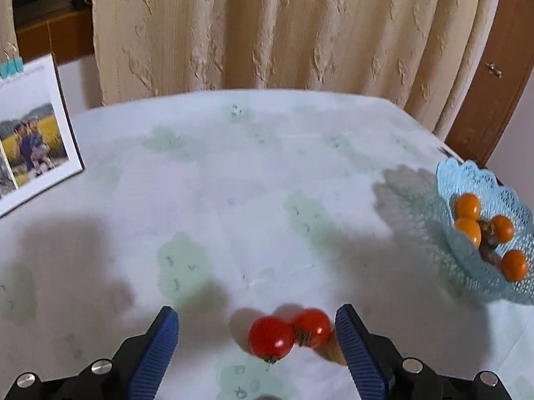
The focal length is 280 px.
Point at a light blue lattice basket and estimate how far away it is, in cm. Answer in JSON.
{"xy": [486, 280], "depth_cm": 19.3}
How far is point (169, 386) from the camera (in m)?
0.152
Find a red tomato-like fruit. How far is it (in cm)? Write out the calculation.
Pixel: (271, 334)
Opposite edges: (250, 328), (291, 348)
Span in the image = √((291 − 250)² + (348 − 328)²) = 46 px
Physical span ≈ 2.7 cm
Distance from the camera = focal length × physical span ÷ span in the image = 280 × 2.7 ÷ 46 = 16.4 cm
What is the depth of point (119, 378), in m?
0.068
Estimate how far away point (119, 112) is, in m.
0.319
